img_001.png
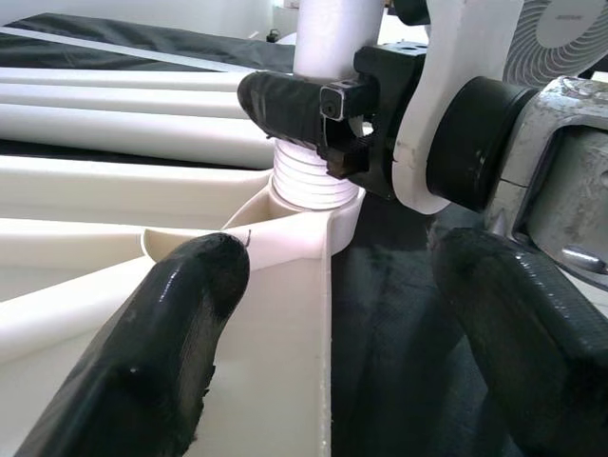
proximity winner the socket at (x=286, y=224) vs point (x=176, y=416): point (x=176, y=416)
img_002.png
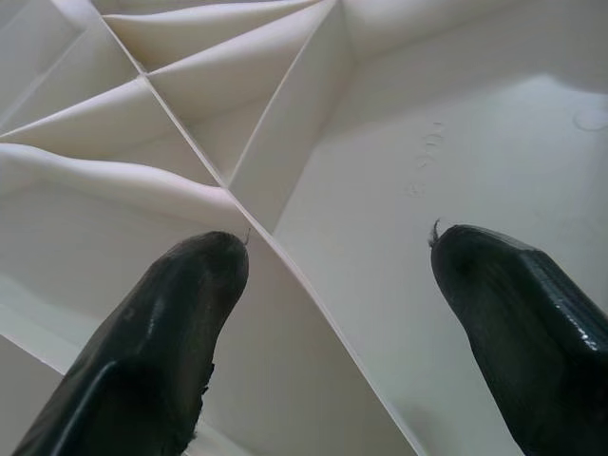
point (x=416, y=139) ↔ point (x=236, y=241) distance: 120 millimetres
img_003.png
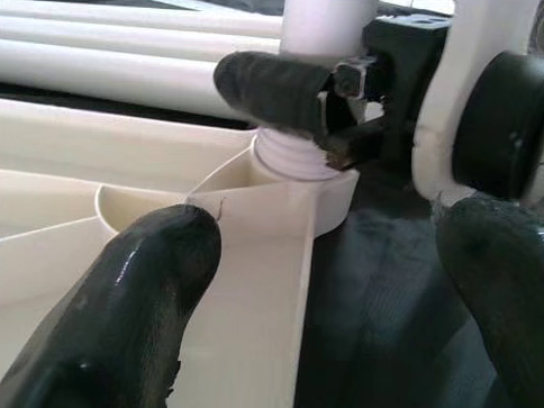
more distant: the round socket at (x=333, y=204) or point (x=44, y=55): point (x=44, y=55)
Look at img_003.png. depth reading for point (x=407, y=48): 137 millimetres
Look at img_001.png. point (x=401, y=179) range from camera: 139 millimetres
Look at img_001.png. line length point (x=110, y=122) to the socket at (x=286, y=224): 173 millimetres
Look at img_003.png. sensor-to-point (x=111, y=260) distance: 71 millimetres
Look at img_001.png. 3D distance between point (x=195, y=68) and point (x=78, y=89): 241 millimetres
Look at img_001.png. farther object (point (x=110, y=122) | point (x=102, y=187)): point (x=110, y=122)
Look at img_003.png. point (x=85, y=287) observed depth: 65 millimetres
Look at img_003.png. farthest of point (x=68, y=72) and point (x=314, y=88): point (x=68, y=72)
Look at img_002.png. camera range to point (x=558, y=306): 60 millimetres
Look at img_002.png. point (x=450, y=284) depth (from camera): 92 millimetres
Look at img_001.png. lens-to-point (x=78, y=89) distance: 311 millimetres
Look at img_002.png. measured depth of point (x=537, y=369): 62 millimetres
